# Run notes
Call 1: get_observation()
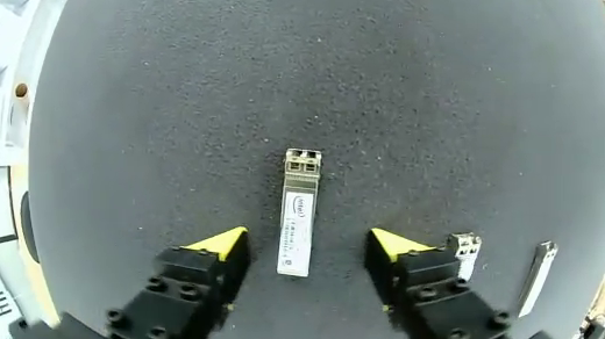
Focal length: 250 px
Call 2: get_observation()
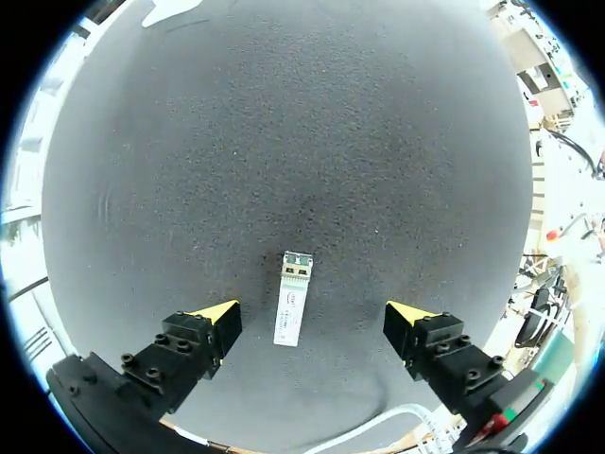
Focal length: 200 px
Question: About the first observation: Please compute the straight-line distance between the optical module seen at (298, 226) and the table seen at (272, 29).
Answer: Around 0.09 m.

